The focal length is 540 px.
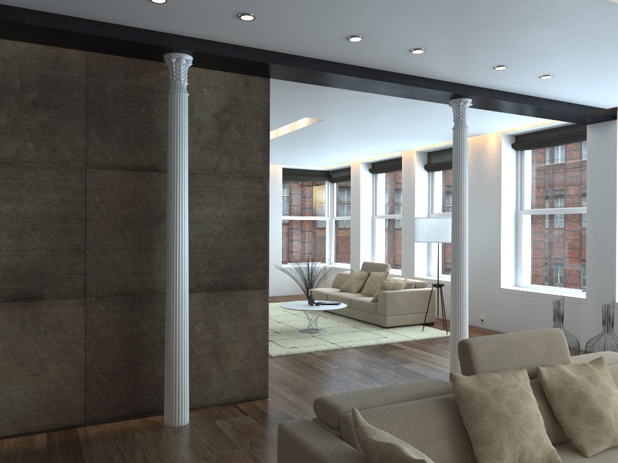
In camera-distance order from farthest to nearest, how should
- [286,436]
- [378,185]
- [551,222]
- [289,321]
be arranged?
[378,185]
[289,321]
[551,222]
[286,436]

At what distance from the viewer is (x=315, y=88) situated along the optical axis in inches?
218

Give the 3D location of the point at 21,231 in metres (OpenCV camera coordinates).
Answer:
(-2.11, 0.00, 3.93)

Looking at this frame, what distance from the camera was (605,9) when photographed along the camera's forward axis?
3.52m

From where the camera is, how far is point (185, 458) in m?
3.58

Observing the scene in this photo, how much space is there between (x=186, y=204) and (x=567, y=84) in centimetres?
390

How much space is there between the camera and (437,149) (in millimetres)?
9600

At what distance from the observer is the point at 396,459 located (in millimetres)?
1915

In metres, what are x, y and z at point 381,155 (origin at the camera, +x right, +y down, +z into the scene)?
(1.41, -1.48, 10.41)

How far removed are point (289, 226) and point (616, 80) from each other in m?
8.47

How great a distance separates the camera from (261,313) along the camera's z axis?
15.8 ft

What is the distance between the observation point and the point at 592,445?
2.72 metres

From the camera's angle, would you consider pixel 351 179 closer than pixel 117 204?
No

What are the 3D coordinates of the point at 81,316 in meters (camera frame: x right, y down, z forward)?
(-1.75, 0.66, 4.12)

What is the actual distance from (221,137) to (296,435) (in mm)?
2876

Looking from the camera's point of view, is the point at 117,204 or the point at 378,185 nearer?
the point at 117,204

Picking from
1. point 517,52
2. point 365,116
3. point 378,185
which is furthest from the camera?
point 378,185

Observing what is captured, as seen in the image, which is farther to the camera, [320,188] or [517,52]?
[320,188]

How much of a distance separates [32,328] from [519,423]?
3.37 m

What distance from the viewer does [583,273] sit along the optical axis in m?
7.23

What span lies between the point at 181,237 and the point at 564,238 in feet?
18.5

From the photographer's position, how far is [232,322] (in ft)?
15.4

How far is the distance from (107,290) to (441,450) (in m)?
2.84
